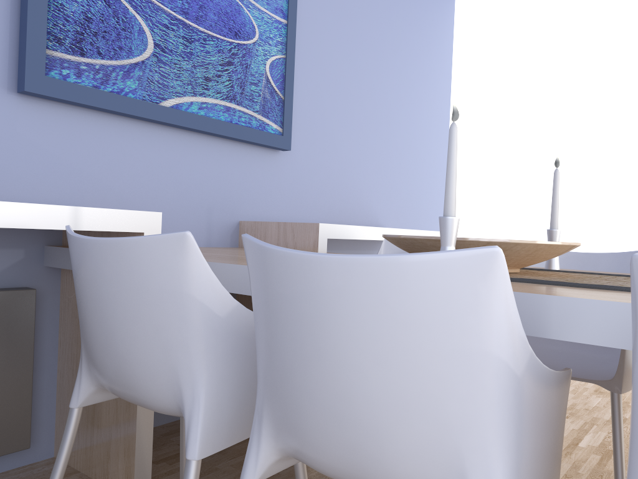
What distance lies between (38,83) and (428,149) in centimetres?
282

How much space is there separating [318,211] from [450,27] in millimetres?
2141

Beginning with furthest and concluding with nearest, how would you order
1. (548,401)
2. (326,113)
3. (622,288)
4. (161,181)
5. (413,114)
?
1. (413,114)
2. (326,113)
3. (161,181)
4. (622,288)
5. (548,401)

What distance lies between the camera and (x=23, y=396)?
1.71 metres

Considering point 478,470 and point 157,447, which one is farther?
point 157,447

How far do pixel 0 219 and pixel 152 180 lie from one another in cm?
89

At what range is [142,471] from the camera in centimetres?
162

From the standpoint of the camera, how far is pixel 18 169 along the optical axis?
1.75 metres

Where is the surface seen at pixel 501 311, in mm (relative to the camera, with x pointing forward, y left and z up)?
(680, -224, -89)

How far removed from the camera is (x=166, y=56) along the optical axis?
2091 millimetres

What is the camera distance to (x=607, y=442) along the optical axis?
7.38ft

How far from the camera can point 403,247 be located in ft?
4.58

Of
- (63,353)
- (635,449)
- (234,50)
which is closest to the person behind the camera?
(635,449)

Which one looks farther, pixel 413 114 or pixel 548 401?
pixel 413 114

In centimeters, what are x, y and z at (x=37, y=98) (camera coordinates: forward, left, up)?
(179, 91, 46)

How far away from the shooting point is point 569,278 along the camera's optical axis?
49.8 inches

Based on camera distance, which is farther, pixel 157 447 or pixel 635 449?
pixel 157 447

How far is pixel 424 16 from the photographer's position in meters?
3.85

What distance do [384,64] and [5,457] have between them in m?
2.84

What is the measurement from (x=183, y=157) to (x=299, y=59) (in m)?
0.92

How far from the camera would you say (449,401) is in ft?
2.30

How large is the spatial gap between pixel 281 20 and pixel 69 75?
1133 millimetres

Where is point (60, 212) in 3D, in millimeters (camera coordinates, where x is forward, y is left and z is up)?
(1393, 653, 67)
